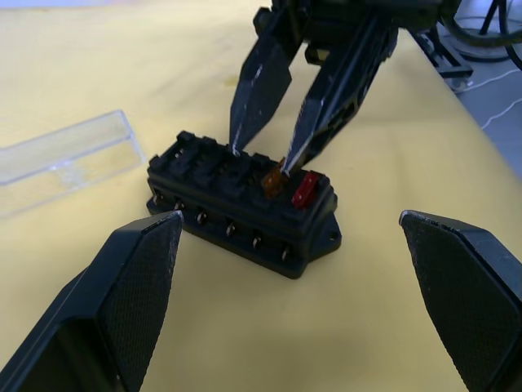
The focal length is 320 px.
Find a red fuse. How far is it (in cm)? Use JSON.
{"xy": [305, 193], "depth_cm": 13.6}
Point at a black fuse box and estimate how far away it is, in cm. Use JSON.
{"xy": [198, 179], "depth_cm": 15.2}
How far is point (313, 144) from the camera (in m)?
0.130
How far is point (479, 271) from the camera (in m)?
0.067
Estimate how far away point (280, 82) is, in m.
0.155
